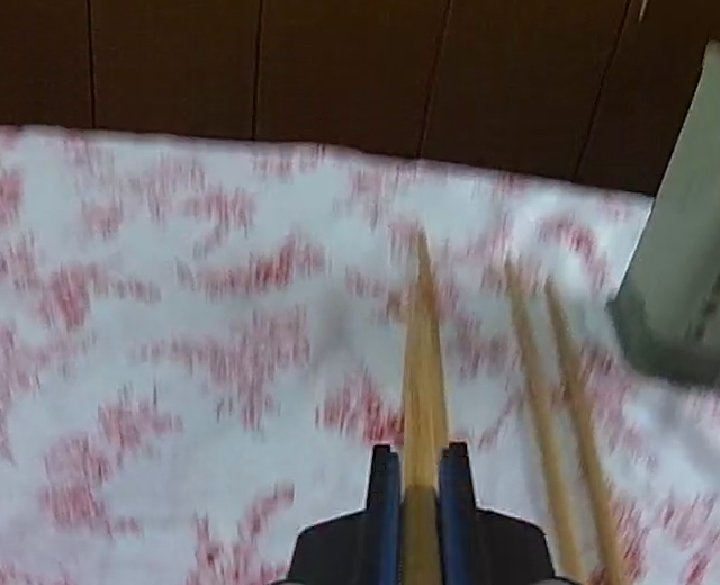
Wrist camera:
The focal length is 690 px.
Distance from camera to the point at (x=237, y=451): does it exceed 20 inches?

no

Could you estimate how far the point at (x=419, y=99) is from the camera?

Depth: 1.476 metres.

